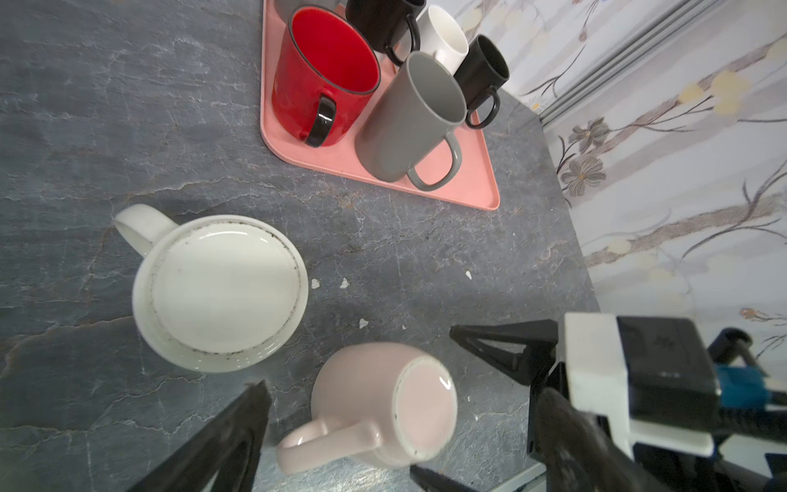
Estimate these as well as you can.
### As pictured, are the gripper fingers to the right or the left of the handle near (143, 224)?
right

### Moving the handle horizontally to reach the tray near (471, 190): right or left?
right

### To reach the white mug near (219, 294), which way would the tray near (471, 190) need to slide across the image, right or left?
left

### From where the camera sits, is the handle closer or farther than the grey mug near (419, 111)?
closer

